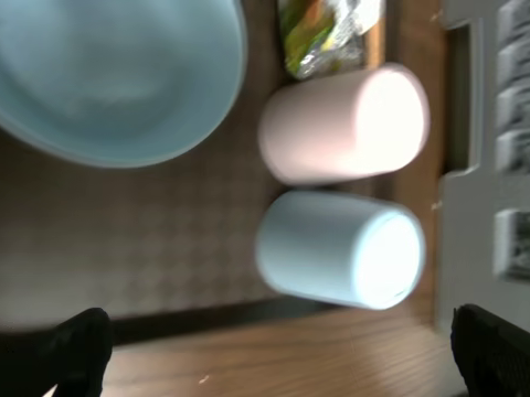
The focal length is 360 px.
[INFO] fingertips to the white bowl at pixel column 104, row 76 along approach axis: 4.9 in
[INFO] lateral correction for the white bowl at pixel column 104, row 76: left
[INFO] up-down alignment to the white bowl at pixel column 104, row 76, tool frame: up 1.9 in
